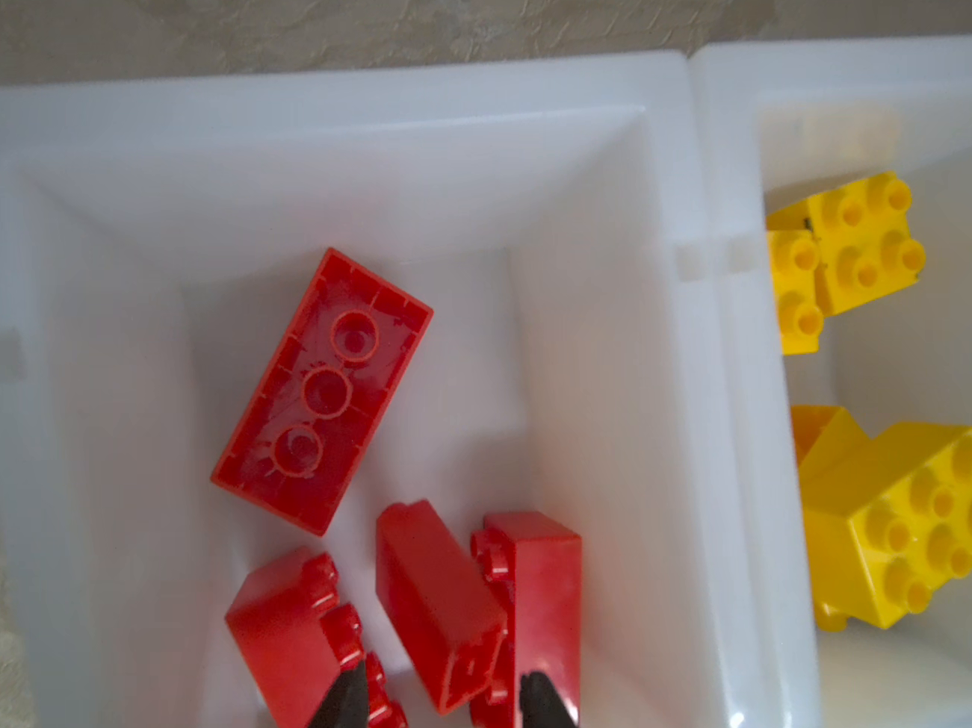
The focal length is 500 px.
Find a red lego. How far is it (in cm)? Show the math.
Position in the image: (304, 432)
Endpoints: (266, 508), (382, 278)
Size in pixels = √((382 − 266)² + (508 − 278)²) = 258 px
Physical size ≈ 6.3 cm
Depth = focal length × physical size ÷ size in pixels = 500 × 6.3 ÷ 258 = 12.2 cm
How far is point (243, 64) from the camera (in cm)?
14.8
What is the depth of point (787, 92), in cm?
9.2
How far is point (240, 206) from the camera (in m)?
0.10
